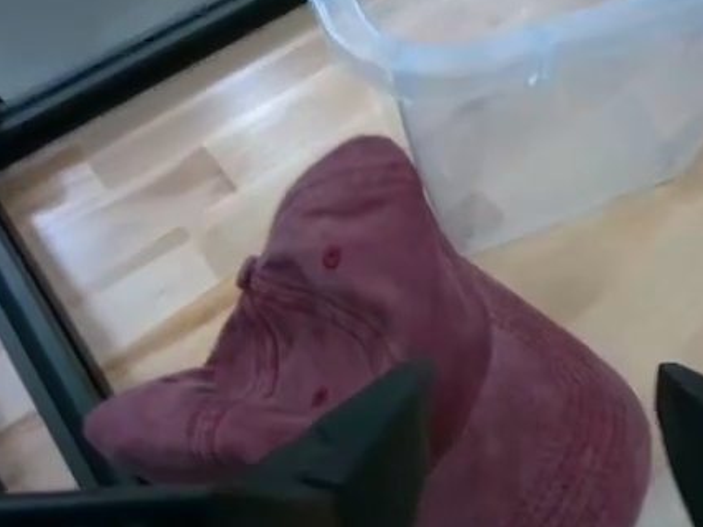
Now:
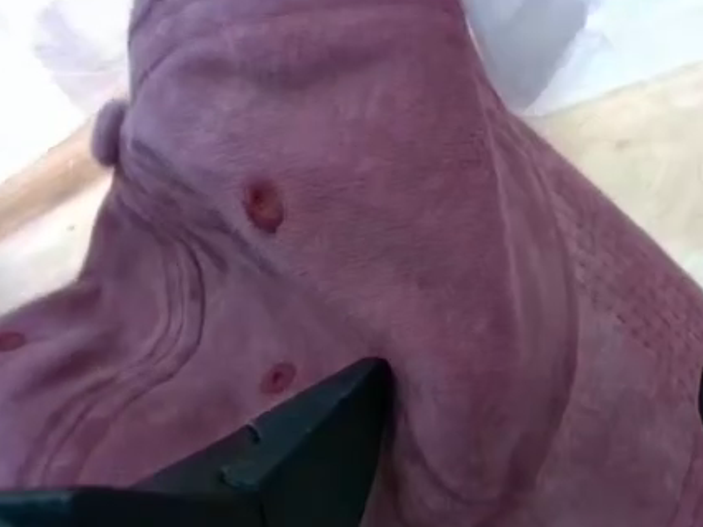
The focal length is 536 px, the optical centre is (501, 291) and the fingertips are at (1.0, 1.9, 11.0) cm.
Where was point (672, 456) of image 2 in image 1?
[555, 402]
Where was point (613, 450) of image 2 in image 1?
[517, 396]
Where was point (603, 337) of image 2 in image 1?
[507, 342]
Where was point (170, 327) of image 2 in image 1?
[256, 384]
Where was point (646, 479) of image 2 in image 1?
[540, 413]
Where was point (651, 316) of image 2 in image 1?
[538, 337]
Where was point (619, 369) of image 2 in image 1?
[518, 358]
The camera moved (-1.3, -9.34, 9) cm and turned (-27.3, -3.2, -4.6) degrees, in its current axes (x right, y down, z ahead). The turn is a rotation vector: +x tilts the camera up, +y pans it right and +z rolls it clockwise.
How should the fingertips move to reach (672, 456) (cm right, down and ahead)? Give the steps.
In image 1: (555, 402)
Lens distortion: small
Corrected for the turn = (555, 402) rotated by (27.3, 3.2, 4.6) degrees = (588, 147)
Parallax in y = 147 - 456 = -309 px
Pixels from centre = 147 - 291 = -144 px
Depth = (focal length · move down - pixels from centre · move ahead) / parallax = (536 · (-9.34) - (-144) · 9) / (-309) = (-5006.24 - (-1296)) / (-309) = -3710.24 / (-309) = 12.0 cm
Right of the camera = (x - centre x) · depth / focal length = (672 - 501) · 12.0 / 536 = 3.8 cm
Down from the camera = (y - centre y) · depth / focal length = (456 - 291) · 12.0 / 536 = 3.7 cm
Offset = (right, down, depth) - fingertips = (3.8, 3.7, 12.0) - (1.0, 1.9, 11.0) = (2.8, 1.8, 1.0) cm
Between the fingers? no
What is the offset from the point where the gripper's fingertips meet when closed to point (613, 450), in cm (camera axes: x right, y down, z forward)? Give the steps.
In image 1: (517, 396)
Lens distortion: small
Corrected for the turn = (517, 396) rotated by (27.3, 3.2, 4.6) degrees = (550, 138)
Parallax in y = 138 - 450 = -312 px
Pixels from centre = 138 - 291 = -153 px
Depth = (focal length · move down - pixels from centre · move ahead) / parallax = (536 · (-9.34) - (-153) · 9) / (-312) = (-5006.24 - (-1377)) / (-312) = -3629.24 / (-312) = 11.6 cm
Right of the camera = (x - centre x) · depth / focal length = (613 - 501) · 11.6 / 536 = 2.4 cm
Down from the camera = (y - centre y) · depth / focal length = (450 - 291) · 11.6 / 536 = 3.4 cm
Offset = (right, down, depth) - fingertips = (2.4, 3.4, 11.6) - (1.0, 1.9, 11.0) = (1.4, 1.5, 0.6) cm
Between the fingers? maybe
